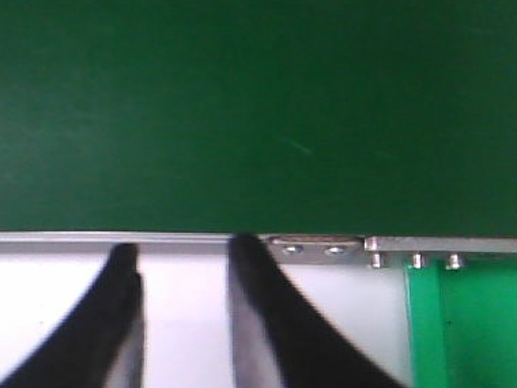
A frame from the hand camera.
| the green tray near (516, 342) approach depth from the fingertips | 14.5 centimeters |
| the green tray near (516, 342) left/right of gripper | right |
| Cam-frame TCP up/down to face the green tray near (516, 342) | down |
